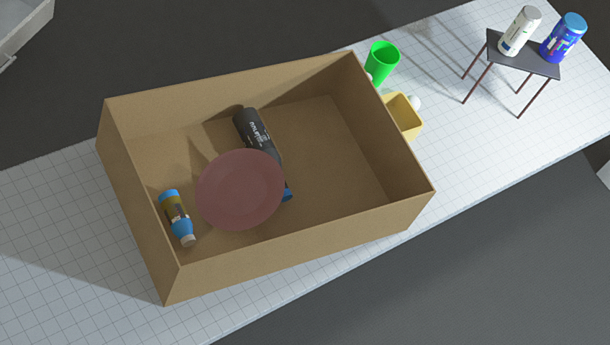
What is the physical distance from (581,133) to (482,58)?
0.329 meters

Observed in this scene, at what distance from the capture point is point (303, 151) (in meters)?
2.180

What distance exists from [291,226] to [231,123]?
291 mm

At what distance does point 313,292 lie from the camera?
2693 mm

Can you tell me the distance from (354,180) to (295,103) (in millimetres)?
241

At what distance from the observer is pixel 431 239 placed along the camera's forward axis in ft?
9.569

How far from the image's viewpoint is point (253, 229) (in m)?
2.025

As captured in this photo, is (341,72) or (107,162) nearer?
(107,162)

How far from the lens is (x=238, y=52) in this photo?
3098 millimetres

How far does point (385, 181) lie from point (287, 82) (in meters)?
0.321

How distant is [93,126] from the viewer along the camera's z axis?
2.776 metres

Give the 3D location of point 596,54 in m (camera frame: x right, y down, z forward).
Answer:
(1.126, -0.457, 3.632)

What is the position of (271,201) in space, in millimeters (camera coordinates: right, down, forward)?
(-71, 62, 1992)

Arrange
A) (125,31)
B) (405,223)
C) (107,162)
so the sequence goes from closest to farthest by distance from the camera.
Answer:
1. (107,162)
2. (405,223)
3. (125,31)

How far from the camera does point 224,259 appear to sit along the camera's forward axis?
179.5cm

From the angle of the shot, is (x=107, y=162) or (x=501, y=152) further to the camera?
(x=501, y=152)

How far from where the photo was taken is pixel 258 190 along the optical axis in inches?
79.52
